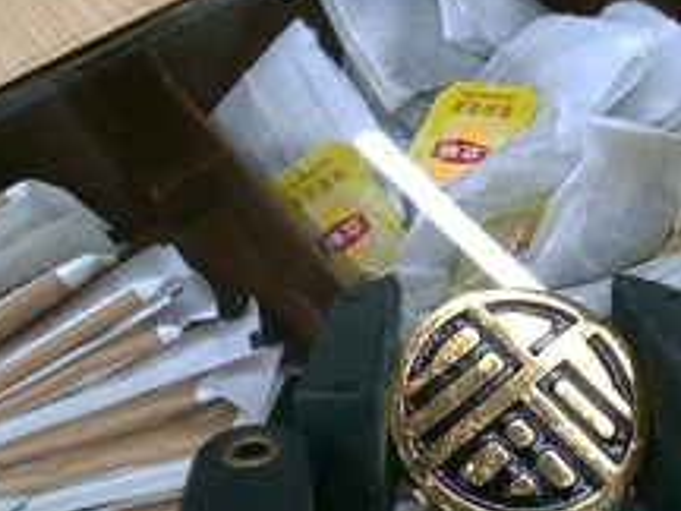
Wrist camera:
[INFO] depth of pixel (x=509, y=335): 7.5 centimeters
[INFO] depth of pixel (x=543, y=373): 7.3 centimeters
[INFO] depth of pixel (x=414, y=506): 9.8 centimeters
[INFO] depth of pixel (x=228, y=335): 14.6 centimeters
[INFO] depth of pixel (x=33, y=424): 13.8 centimeters
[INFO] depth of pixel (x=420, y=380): 7.6 centimeters
